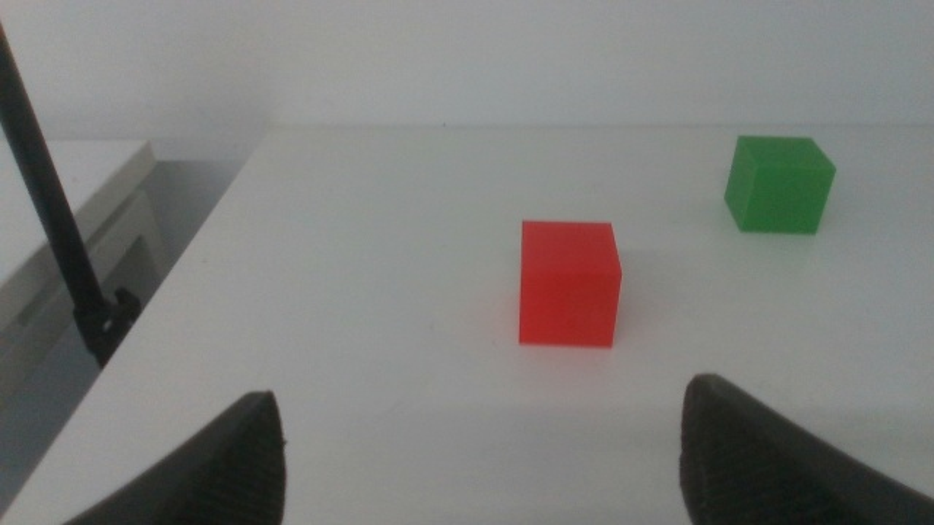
Question: A graduated filter darkens the photo progressively toward its top edge. Which of the red cube at 569,285 or the dark pole at 51,206 gets darkened more? Return JSON.
Answer: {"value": "the dark pole"}

Question: If the robot turned its wrist camera as little as possible so that the dark pole at 51,206 just slipped out of view, would it turn right or left? Return JSON.
Answer: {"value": "right"}

Question: To list the green cube at 781,185 ahead of the dark pole at 51,206 when naming things across the image from one edge to the other, which edge, right or left, do you begin at? Return JSON.
Answer: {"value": "right"}

Question: In a left-right flipped copy of this picture, which side would the red cube at 569,285 be on relative to the green cube at 781,185, left or right? Return JSON.
Answer: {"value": "right"}

